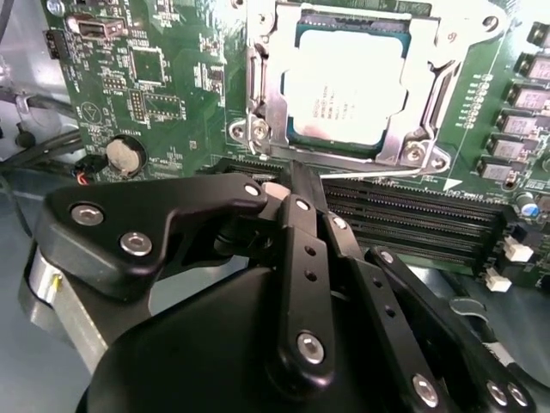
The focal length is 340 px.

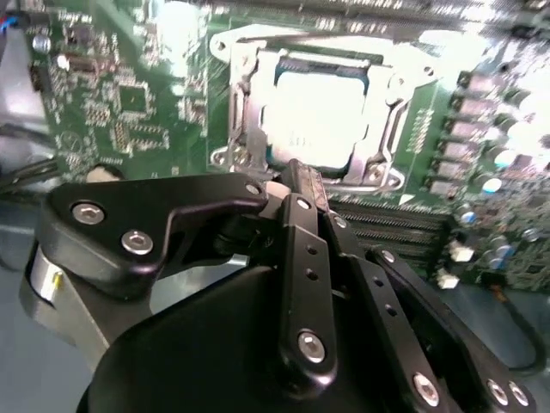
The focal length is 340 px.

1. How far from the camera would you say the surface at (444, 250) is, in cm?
About 18.8 cm.
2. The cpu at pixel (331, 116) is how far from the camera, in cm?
About 16.0 cm.
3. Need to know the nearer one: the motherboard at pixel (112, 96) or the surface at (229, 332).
The surface at (229, 332).
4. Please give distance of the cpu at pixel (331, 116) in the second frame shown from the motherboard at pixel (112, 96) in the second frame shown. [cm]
About 11.2 cm.
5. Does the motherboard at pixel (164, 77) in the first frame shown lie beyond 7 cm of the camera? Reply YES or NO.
YES.
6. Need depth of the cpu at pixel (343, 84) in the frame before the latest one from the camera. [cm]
About 13.7 cm.
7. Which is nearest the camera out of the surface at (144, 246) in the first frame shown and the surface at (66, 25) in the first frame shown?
The surface at (144, 246) in the first frame shown.
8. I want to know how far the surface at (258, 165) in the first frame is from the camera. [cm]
About 17.6 cm.
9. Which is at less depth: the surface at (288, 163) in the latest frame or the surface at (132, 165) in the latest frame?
The surface at (288, 163) in the latest frame.
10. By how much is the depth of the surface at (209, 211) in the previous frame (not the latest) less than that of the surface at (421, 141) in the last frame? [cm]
7.0 cm.
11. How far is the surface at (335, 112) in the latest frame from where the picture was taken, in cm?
About 15.9 cm.
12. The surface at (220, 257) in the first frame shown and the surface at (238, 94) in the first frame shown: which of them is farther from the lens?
The surface at (238, 94) in the first frame shown.
